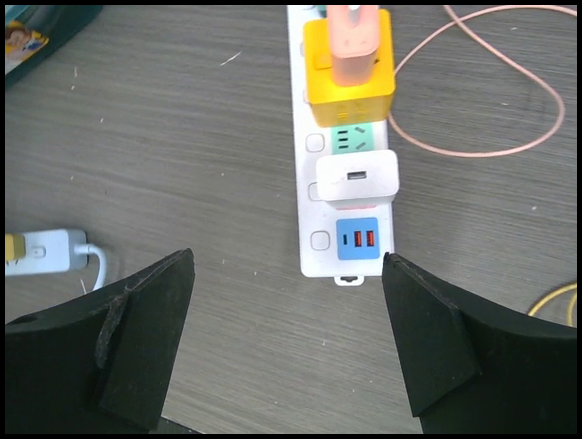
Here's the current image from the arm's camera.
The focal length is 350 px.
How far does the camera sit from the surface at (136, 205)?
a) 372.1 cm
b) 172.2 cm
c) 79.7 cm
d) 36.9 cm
d) 36.9 cm

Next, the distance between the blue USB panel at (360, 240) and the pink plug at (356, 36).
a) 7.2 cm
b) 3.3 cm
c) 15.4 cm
c) 15.4 cm

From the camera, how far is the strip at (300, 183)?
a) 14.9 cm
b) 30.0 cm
b) 30.0 cm

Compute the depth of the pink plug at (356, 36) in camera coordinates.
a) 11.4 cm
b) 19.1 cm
b) 19.1 cm

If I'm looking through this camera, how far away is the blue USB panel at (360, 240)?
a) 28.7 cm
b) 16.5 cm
a) 28.7 cm

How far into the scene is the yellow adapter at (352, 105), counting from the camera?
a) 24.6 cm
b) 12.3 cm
a) 24.6 cm

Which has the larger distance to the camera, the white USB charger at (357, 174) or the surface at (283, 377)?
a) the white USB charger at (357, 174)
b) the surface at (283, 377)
b) the surface at (283, 377)

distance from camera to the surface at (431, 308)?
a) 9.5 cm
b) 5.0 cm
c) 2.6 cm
a) 9.5 cm

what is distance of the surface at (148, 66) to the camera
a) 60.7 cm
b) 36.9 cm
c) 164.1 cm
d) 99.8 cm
b) 36.9 cm

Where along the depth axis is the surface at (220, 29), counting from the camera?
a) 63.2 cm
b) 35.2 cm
b) 35.2 cm

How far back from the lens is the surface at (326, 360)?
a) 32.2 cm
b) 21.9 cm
a) 32.2 cm

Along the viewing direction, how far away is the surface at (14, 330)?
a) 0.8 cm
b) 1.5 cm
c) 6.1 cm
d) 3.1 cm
c) 6.1 cm

